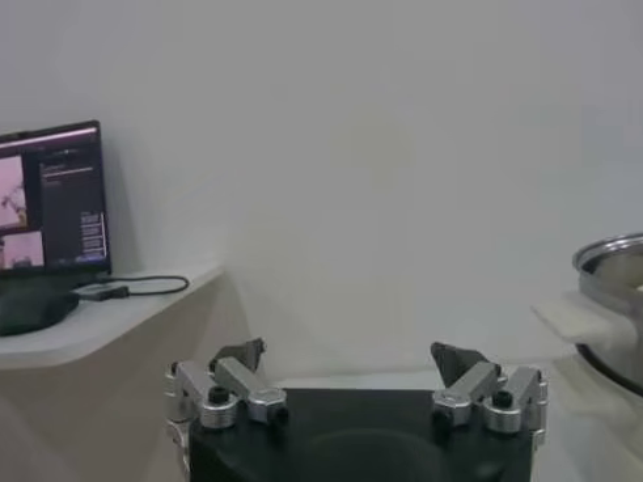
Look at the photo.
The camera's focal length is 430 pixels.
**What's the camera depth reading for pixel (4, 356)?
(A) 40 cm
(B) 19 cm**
A

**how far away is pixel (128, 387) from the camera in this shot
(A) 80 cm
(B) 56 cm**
A

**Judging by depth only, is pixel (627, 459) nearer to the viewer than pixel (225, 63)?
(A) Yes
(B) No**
A

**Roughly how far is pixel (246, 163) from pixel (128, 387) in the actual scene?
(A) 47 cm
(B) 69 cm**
A

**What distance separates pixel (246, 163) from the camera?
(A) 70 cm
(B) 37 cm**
A

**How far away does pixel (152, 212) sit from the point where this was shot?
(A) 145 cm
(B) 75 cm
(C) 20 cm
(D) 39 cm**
B

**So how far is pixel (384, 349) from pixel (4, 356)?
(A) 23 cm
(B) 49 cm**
B

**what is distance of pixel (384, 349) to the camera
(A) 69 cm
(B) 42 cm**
A

